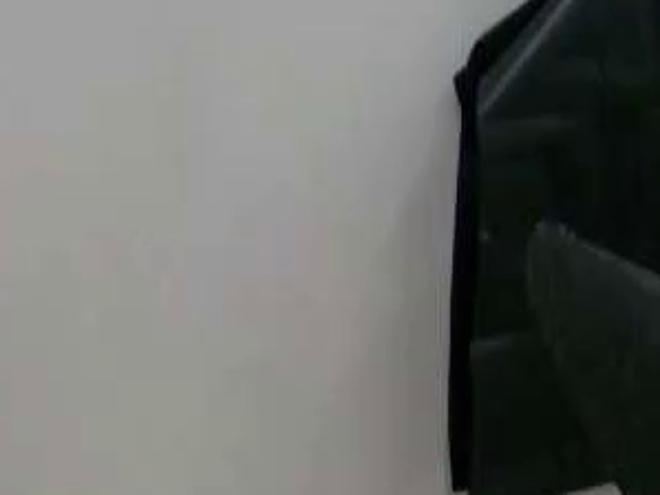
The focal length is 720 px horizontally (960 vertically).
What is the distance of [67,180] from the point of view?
55.1 cm

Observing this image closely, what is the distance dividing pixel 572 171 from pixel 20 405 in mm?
461

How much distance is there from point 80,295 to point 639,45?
17.23 inches

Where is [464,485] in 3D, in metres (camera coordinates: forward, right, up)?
(0.601, 0.103, -0.142)

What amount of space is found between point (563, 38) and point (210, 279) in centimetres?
28.9

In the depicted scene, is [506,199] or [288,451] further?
[288,451]

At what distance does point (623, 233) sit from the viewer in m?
0.570

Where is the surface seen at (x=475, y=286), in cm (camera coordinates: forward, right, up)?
(55.1, 10.2, -2.1)

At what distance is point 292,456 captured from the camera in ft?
2.041

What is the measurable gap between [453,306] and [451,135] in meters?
0.099

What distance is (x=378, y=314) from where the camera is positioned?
601mm

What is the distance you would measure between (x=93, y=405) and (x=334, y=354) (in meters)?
0.209

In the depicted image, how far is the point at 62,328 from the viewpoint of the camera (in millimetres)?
576

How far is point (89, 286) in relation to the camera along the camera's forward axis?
571 mm

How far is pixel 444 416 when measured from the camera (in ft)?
2.059

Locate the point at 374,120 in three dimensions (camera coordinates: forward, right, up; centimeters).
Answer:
(56.8, 3.1, 7.3)

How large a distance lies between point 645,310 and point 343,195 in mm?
471

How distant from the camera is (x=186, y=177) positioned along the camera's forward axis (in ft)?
1.840

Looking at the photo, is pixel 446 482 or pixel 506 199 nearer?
pixel 506 199

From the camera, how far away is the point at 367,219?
0.583 m
